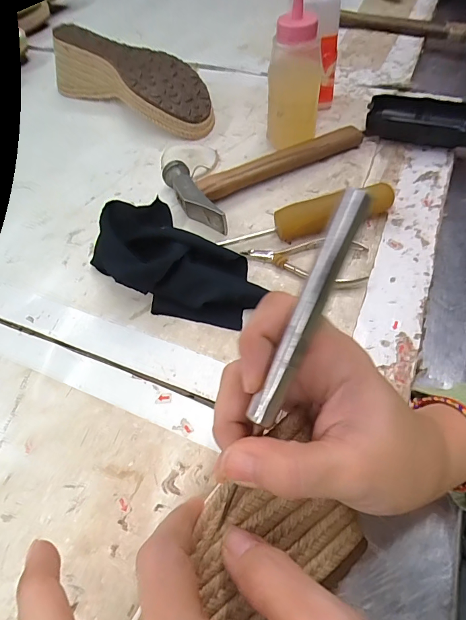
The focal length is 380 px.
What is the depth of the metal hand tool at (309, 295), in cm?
14.7
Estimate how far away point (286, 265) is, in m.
0.309
